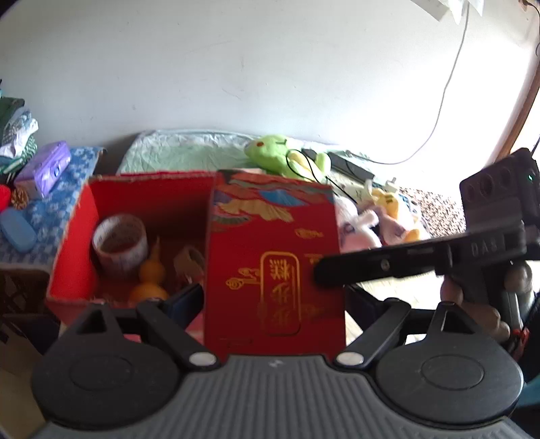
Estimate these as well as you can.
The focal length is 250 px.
- The orange gourd at (150, 277) — depth in mm? Leave out the unit.
= 320
- Compare the depth of the spot at (142, 252) and the spot at (394, 47); which is closer to the camera?
= spot at (142, 252)
- What distance is there between the yellow plush at (388, 203) and the orange gourd at (150, 277) in mm? Leave out the unit.
= 457
- Need depth of the white-pink plush at (358, 223) from the camera. I need it in mm. Leave out the unit.
= 388
- Between the open red container at (152, 177) and the green plush at (277, 152), what's the distance in mm? Leave out the unit.
= 337
- The green bedspread at (189, 152) vs the yellow plush at (388, 203), which is nearer the lens?
= yellow plush
- Which has the larger distance to the camera, the black power strip at (351, 165) or the tape roll at (120, 245)?
= black power strip
